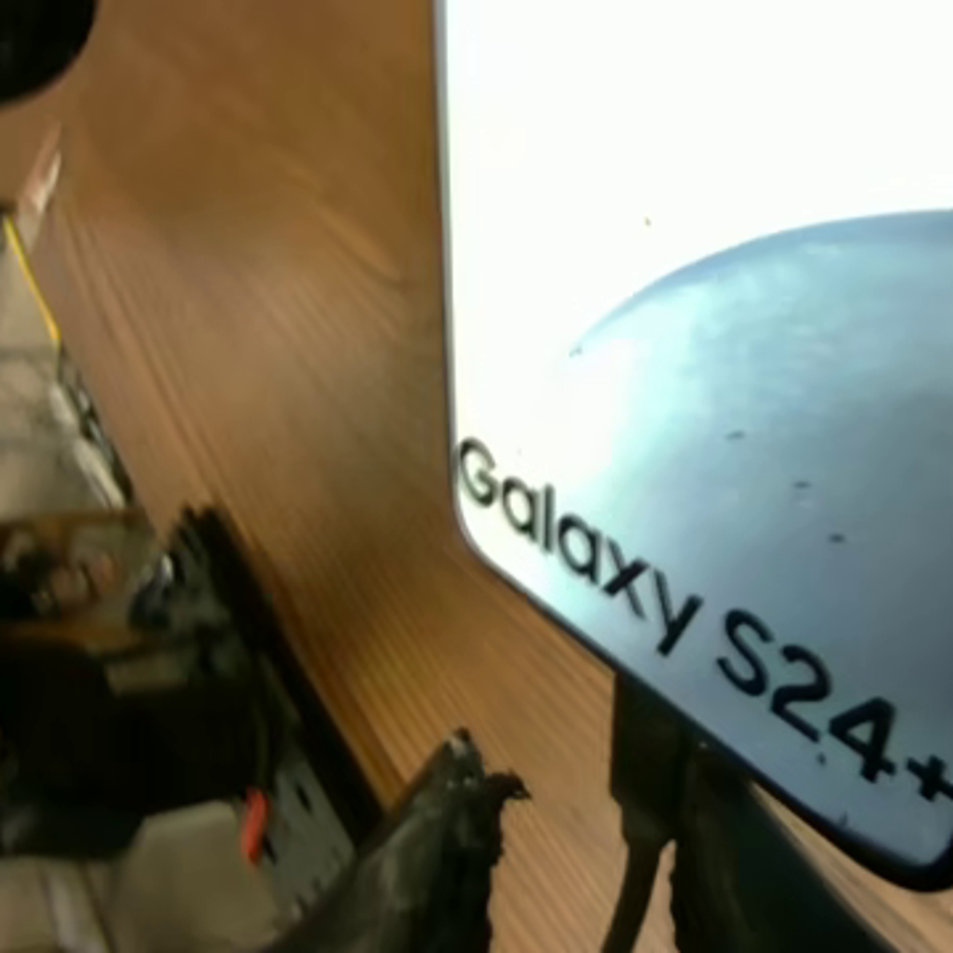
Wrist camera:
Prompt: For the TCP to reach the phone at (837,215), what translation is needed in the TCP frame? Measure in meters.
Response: 0.018 to the right, 0.062 up, 0.006 back

